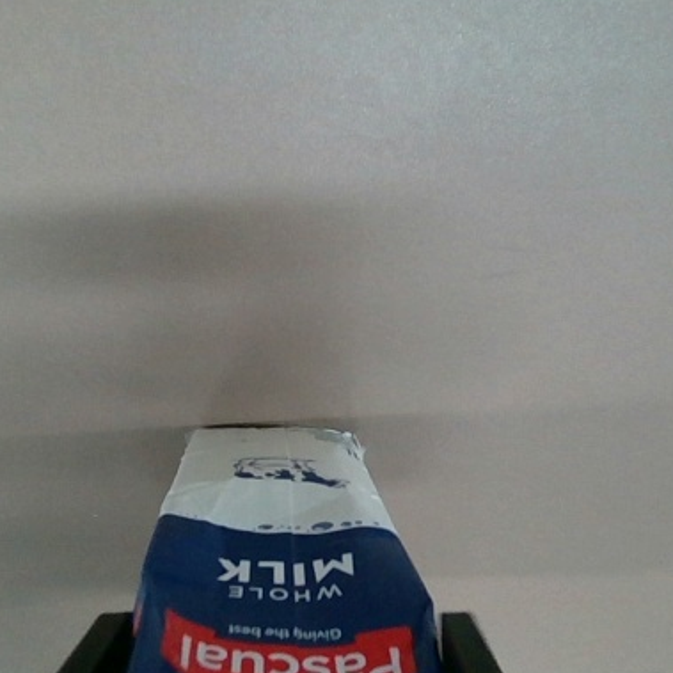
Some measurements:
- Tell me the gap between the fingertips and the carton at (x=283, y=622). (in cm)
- 4.0 cm
